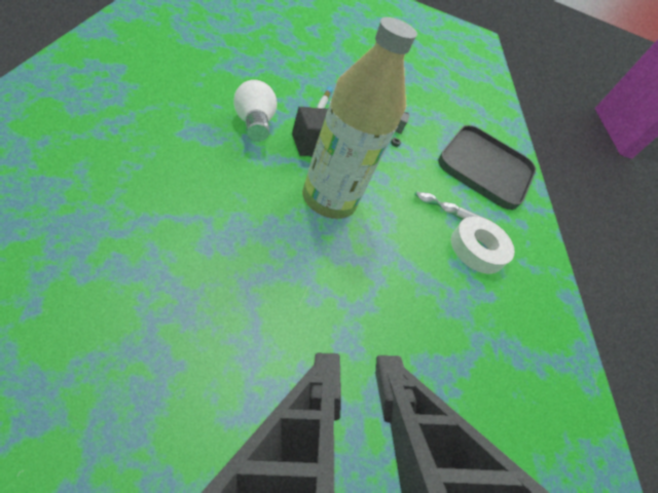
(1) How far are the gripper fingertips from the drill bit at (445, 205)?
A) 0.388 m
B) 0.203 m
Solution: A)
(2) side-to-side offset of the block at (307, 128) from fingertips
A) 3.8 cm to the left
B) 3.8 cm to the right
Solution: A)
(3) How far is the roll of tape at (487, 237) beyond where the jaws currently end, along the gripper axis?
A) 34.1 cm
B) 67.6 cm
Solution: A)
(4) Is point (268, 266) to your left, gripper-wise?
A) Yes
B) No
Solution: A)
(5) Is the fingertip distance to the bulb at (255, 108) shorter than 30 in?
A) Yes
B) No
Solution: A)
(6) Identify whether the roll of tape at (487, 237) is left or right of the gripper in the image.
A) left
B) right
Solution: B)
